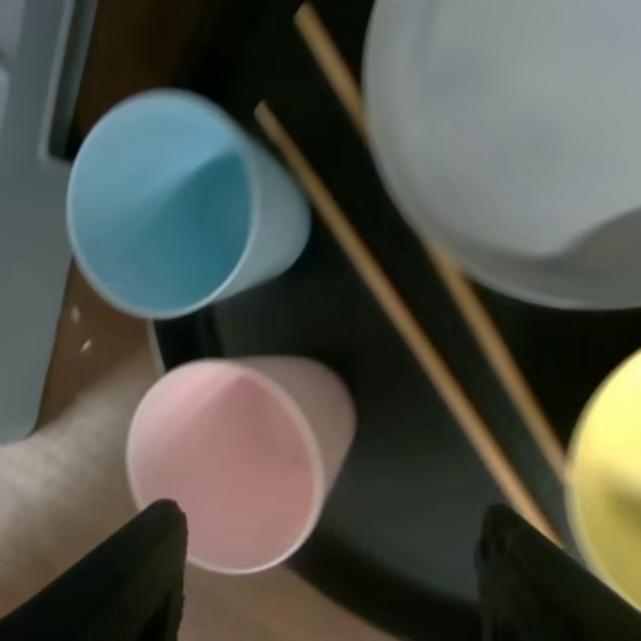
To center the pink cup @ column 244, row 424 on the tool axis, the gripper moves 1 in left and 3 in down.
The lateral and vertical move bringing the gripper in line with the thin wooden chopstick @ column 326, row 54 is 0 in left and 3 in up.
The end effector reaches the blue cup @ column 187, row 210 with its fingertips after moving 2 in left, 0 in up and 7 in forward.
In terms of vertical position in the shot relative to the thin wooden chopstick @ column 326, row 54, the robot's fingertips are further down.
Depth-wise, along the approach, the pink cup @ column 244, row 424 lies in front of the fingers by 5 in.
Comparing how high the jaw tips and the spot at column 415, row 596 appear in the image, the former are higher.
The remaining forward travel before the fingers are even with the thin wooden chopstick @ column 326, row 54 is 8 in.
